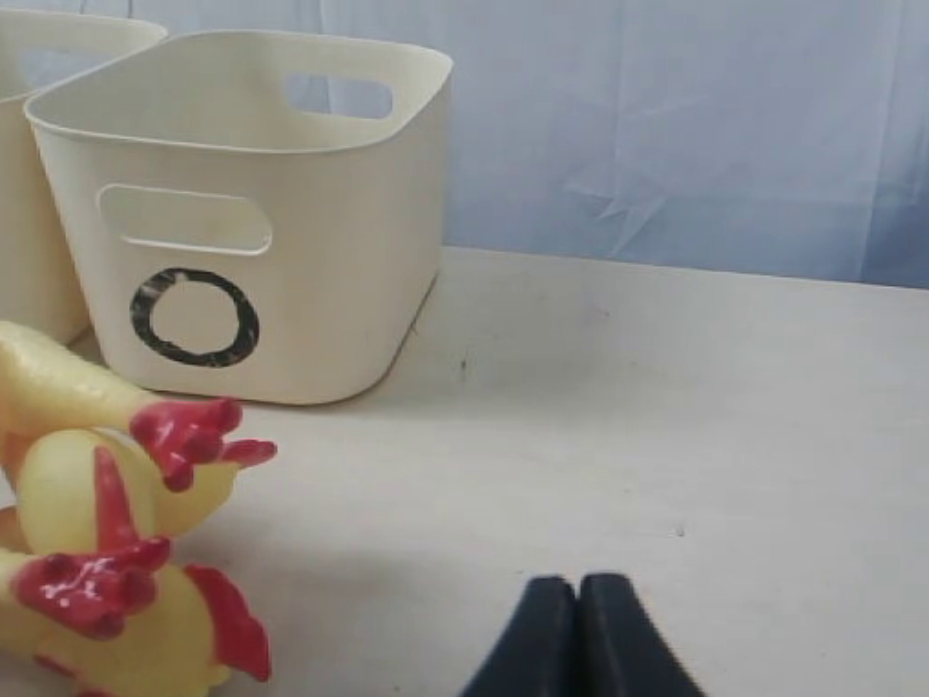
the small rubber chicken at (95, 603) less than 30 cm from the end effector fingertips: Yes
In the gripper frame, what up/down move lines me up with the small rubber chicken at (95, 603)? Down 6.0 cm
